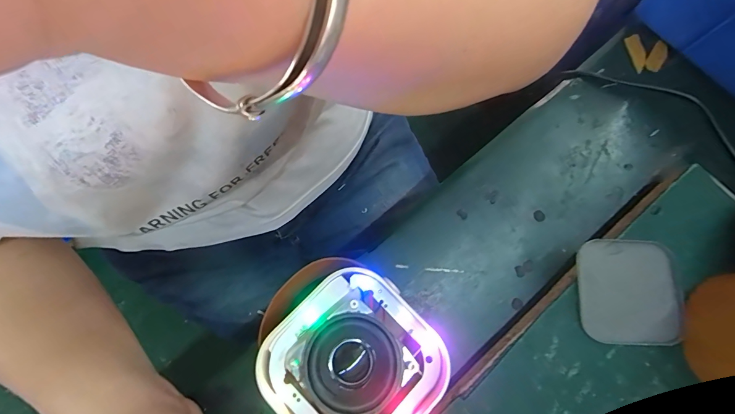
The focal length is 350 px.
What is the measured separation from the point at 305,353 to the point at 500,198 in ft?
0.59

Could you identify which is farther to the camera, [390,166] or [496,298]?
[390,166]

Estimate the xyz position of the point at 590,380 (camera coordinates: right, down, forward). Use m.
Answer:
(0.139, 0.109, 0.221)

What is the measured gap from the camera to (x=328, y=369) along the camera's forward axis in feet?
0.63

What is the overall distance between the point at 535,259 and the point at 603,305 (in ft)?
0.16

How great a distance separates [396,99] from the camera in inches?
5.14

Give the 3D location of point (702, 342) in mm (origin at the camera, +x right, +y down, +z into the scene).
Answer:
(206, 83, 217)

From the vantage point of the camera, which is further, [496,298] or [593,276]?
[496,298]

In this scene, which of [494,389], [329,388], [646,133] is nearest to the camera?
[329,388]

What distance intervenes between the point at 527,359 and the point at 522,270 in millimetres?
64

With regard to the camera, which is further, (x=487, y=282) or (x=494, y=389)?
(x=487, y=282)

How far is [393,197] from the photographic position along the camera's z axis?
1.262 feet

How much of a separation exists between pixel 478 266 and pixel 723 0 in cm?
25.9

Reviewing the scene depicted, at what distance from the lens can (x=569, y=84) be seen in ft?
0.98

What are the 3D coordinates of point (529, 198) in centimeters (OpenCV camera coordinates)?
(12.4, -0.7, 27.3)

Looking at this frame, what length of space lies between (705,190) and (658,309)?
97 millimetres

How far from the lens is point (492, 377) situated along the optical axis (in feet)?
0.73

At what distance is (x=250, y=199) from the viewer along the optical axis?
1.009ft

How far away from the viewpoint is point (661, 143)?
28.5 cm

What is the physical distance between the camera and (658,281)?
0.23m

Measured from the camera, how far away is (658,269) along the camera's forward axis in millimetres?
235

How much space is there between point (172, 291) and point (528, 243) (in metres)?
0.35

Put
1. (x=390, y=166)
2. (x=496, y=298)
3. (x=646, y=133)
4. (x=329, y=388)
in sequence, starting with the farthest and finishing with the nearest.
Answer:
(x=390, y=166)
(x=646, y=133)
(x=496, y=298)
(x=329, y=388)
